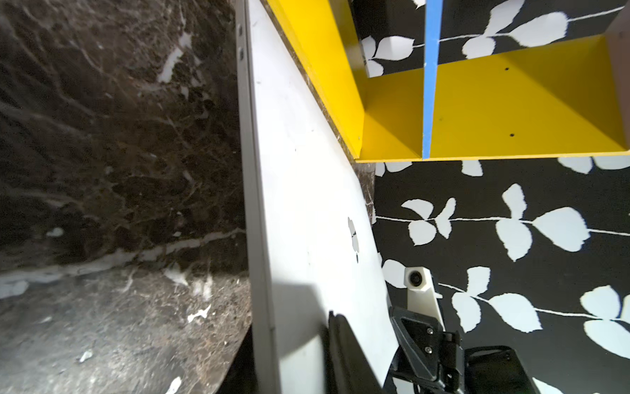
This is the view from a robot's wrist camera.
The actual distance between pixel (308, 371) and pixel (26, 298) is close to 0.106 metres.
The actual distance between pixel (204, 55) and pixel (18, 332) is close to 0.154 metres.
The actual distance between pixel (202, 166) and pixel (76, 91) is close to 0.068 metres.
From the lens, pixel (26, 298) is about 0.082 metres away.
From the lens, pixel (204, 55) is about 0.149 metres away.
